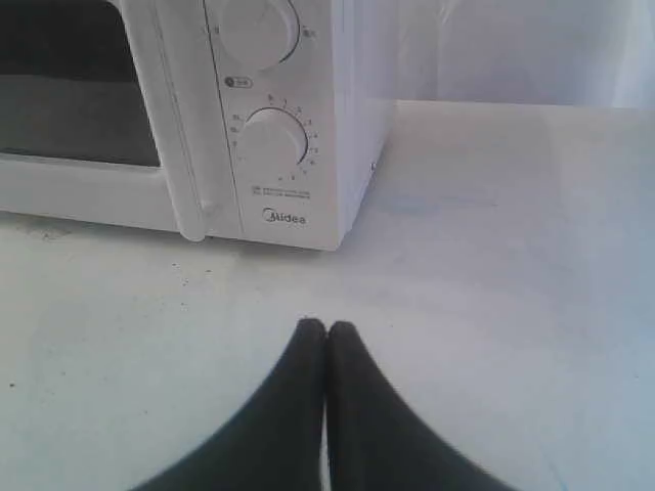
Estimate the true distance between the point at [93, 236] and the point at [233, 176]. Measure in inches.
7.8 inches

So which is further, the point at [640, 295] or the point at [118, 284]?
the point at [118, 284]

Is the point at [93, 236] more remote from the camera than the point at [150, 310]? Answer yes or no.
yes

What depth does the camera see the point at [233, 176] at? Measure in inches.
14.3 inches

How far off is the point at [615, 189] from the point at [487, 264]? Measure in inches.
6.8 inches

